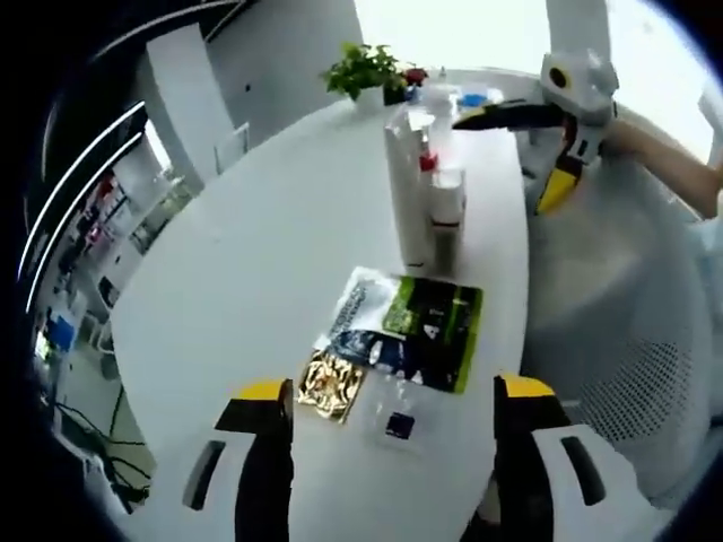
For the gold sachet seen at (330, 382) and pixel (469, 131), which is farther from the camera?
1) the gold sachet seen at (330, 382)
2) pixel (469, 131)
2) pixel (469, 131)
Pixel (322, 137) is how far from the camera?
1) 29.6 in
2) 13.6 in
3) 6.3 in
1) 29.6 in
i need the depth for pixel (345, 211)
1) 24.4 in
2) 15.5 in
2) 15.5 in
